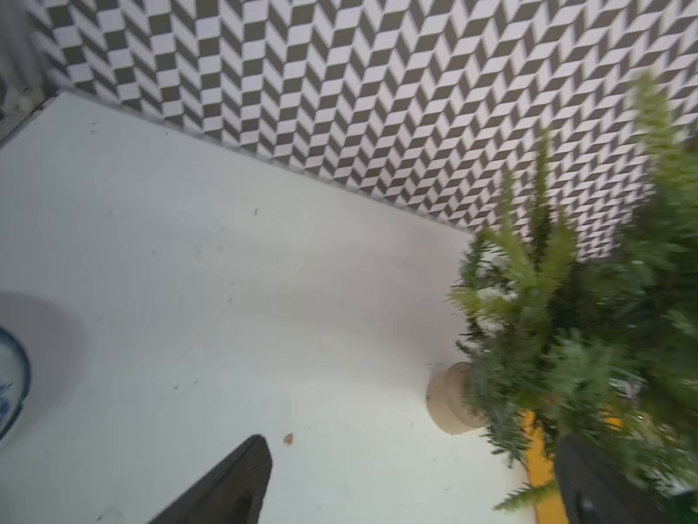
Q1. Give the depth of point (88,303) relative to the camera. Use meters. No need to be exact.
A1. The depth is 0.34 meters.

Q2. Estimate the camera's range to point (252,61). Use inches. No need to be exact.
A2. The camera is 17 inches from point (252,61).

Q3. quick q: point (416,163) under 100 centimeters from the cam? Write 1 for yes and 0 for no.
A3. 1

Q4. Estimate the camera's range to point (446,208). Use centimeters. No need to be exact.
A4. About 58 centimeters from the camera.

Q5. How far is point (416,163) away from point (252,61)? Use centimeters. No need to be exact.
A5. Roughly 27 centimeters in a straight line.

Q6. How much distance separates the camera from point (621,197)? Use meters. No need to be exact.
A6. That's 0.53 meters.

